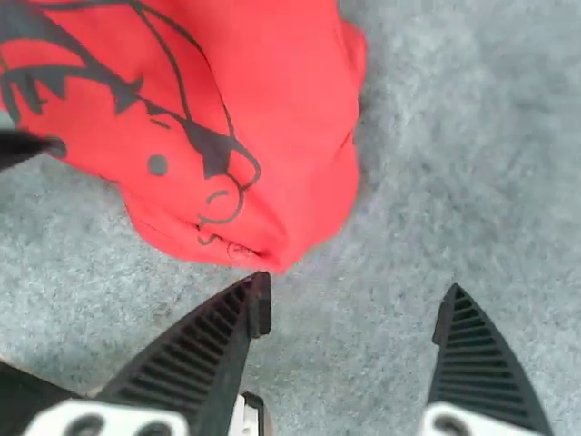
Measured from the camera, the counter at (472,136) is 245 mm away.
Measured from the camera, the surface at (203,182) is 178 mm away.
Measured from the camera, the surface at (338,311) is 263 mm away.
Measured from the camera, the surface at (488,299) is 270 mm away.
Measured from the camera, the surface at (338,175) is 192 mm away.
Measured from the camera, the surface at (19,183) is 231 mm away.
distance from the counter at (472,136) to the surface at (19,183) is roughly 263 mm
